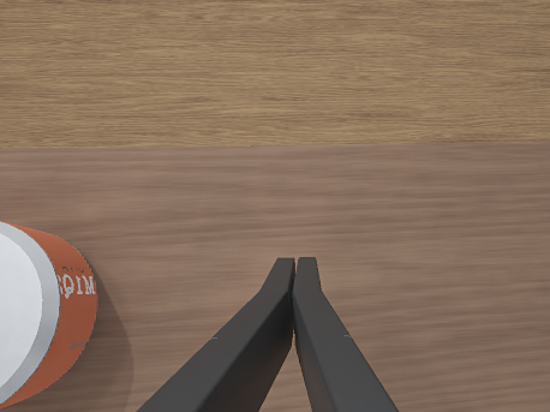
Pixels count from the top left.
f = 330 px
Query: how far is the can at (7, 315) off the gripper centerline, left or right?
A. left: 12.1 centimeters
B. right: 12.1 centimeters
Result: A
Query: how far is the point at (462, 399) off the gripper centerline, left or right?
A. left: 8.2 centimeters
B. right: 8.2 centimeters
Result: B
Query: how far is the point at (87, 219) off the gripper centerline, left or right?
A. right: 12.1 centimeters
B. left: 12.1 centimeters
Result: B
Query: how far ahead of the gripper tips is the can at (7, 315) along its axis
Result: 1.7 centimeters.
